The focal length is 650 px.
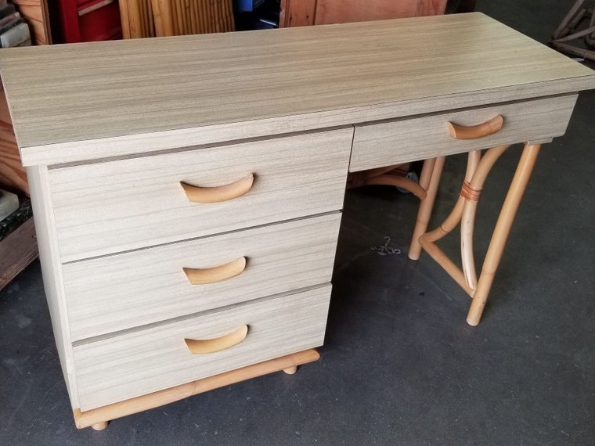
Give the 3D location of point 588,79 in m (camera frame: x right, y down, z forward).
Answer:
(0.60, -0.29, 1.33)

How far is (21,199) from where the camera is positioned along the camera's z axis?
5.93ft

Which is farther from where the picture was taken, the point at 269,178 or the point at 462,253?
the point at 462,253

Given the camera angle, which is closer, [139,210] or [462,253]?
[139,210]

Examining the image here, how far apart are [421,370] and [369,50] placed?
785 mm

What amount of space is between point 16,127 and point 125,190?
0.60 ft

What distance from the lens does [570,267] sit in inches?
79.3

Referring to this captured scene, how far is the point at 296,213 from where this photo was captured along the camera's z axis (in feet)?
4.01

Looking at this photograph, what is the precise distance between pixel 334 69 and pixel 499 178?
54.0 inches

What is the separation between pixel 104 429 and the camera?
4.54ft

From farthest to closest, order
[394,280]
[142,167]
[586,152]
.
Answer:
[586,152], [394,280], [142,167]

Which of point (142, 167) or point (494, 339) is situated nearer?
point (142, 167)

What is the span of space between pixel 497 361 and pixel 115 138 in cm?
115

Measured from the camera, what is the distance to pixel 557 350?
5.61 feet

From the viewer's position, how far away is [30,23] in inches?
59.4

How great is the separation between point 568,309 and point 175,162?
1313mm

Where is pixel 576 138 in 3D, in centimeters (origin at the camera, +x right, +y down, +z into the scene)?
(120, -37, 279)

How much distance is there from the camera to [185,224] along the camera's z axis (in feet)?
3.68

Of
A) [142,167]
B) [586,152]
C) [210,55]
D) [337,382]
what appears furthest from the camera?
[586,152]

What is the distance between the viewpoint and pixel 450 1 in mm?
2808

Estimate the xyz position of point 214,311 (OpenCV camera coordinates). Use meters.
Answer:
(-0.17, 0.17, 1.29)

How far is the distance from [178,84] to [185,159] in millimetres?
176

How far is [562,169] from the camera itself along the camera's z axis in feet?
8.33
